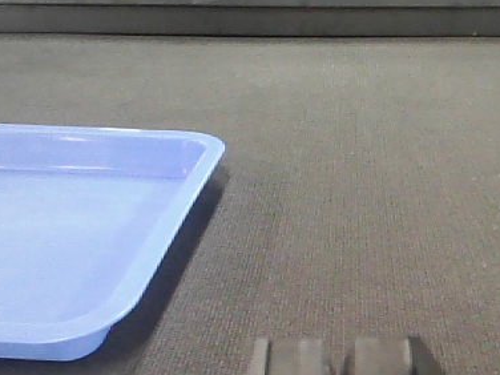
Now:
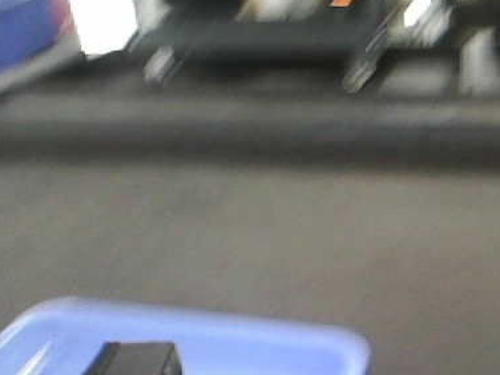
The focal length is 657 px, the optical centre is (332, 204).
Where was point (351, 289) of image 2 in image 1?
[218, 118]
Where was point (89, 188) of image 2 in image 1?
out of view
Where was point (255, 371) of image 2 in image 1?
[101, 168]
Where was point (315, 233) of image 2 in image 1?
[183, 81]
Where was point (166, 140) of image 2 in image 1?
[20, 11]
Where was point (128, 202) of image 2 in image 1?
out of view
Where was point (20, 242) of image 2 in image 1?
out of view
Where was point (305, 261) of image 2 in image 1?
[169, 99]
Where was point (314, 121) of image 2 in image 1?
out of view
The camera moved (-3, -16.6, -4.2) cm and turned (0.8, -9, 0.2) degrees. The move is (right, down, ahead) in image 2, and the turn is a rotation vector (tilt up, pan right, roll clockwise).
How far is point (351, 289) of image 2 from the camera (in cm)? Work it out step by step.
In image 1: (218, 118)
Lens distortion: small
Corrected for the turn = (218, 118) rotated by (-0.8, 9, -0.2) degrees = (322, 129)
Disparity in y = 129 - 289 = -160 px
Pixels from centre = 129 - 204 = -75 px
Depth = (focal length * move down - pixels from centre * move ahead) / disparity = (657 * (-16.6) - (-75) * (-4.2)) / (-160) = (-10906.2 - 315) / (-160) = -11221.2 / (-160) = 70.1 cm
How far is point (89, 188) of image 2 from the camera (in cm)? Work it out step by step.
In image 1: out of view, so can't triangulate
Estimated depth: about 101.4 cm
